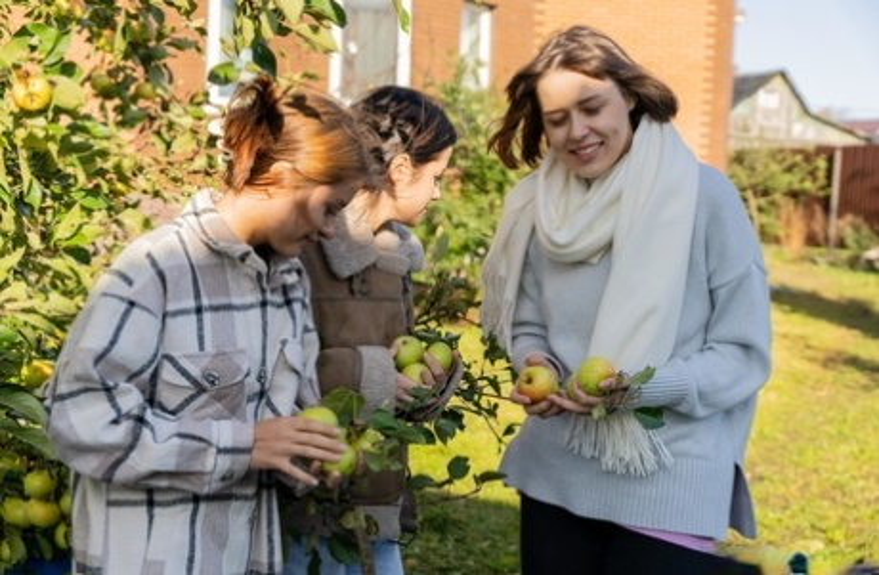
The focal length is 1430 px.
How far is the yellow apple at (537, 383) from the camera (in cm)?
261.5
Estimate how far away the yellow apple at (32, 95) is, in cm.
290.8
